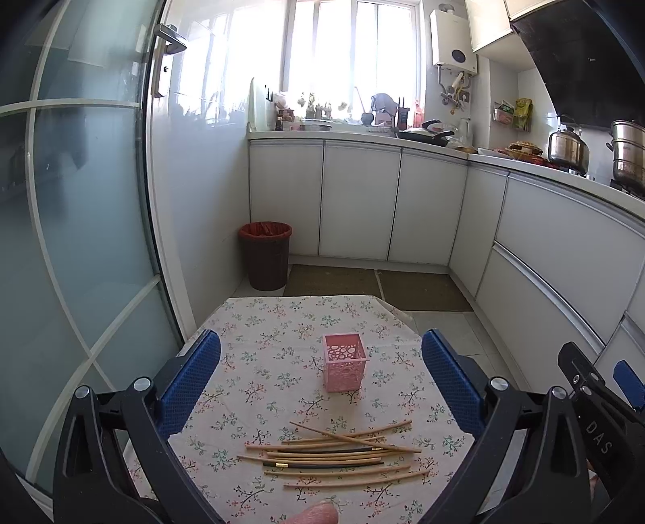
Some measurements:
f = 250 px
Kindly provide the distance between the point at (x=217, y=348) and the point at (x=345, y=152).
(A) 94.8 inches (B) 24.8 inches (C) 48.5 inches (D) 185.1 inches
C
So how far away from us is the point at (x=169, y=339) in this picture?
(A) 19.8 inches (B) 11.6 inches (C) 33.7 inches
A
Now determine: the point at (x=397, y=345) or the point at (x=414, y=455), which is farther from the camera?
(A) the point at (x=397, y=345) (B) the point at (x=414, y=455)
A
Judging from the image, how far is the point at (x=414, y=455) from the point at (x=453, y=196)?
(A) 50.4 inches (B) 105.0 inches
A
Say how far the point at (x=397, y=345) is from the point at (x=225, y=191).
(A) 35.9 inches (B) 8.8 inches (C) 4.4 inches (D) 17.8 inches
A
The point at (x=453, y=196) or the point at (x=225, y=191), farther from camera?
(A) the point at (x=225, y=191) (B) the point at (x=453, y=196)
B
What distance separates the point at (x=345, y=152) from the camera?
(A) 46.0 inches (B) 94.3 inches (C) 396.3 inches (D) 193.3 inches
A
